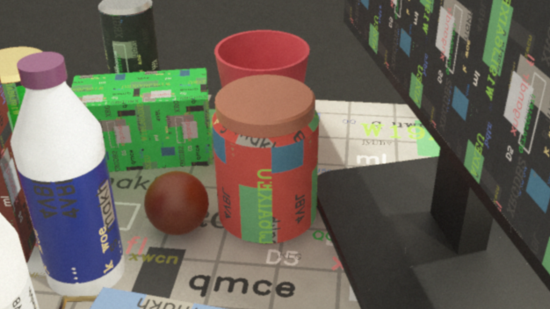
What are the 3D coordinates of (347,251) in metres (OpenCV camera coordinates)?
(0.058, 0.078, 0.551)

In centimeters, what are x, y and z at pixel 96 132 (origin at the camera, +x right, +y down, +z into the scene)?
(-12.4, -1.6, 47.4)

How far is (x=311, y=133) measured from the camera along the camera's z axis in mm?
529

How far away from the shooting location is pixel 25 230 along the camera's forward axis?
0.55 metres

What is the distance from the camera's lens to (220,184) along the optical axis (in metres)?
0.56

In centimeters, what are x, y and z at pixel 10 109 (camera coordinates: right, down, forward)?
(-22.6, -3.9, 58.1)

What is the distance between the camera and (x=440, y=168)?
0.56 meters

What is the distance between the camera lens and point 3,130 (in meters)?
0.51

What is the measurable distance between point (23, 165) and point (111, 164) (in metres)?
0.20

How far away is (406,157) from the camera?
0.68 metres

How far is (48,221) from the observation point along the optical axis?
0.48 m

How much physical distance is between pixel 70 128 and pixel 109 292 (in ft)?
0.37

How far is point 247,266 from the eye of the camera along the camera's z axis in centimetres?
55.2

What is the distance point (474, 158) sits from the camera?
473 mm
